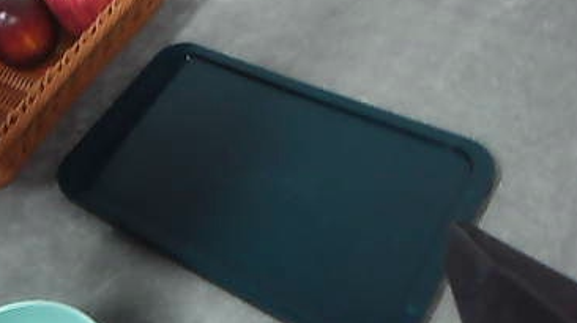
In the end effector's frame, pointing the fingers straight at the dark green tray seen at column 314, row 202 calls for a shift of 3 inches to the right and 7 inches down.
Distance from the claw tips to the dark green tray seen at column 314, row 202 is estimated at 14 inches.
